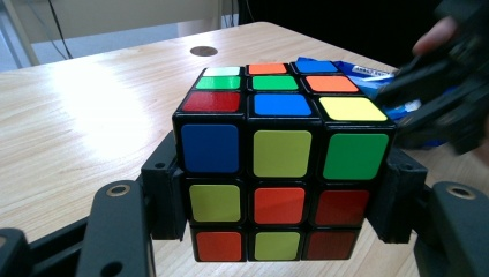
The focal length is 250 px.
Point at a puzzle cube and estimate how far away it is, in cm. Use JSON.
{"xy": [283, 158], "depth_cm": 6.7}
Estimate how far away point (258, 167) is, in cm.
6.9
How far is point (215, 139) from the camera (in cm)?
6.7
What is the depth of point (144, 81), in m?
0.351
